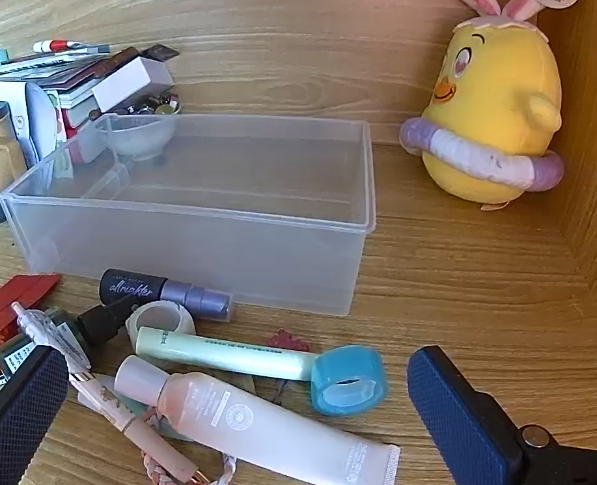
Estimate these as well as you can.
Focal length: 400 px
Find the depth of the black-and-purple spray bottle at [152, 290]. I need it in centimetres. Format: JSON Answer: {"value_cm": 24.1}
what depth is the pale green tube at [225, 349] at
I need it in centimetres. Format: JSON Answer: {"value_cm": 20.0}
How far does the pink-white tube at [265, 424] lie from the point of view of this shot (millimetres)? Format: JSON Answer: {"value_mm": 173}
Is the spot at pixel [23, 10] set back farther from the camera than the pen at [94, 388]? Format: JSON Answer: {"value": true}
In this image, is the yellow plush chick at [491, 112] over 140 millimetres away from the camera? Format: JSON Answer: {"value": true}
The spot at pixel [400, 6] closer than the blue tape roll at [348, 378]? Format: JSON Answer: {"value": false}
